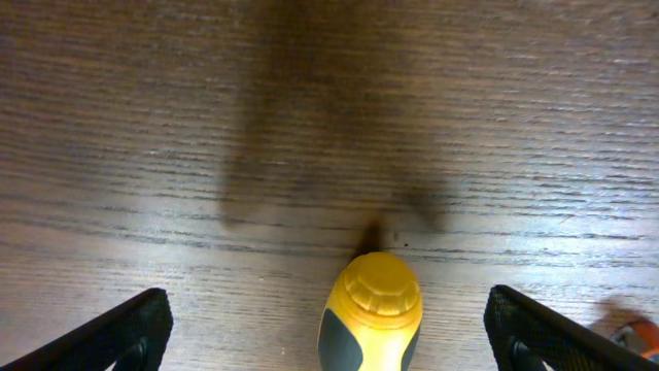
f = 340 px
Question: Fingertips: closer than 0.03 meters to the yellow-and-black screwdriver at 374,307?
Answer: Yes.

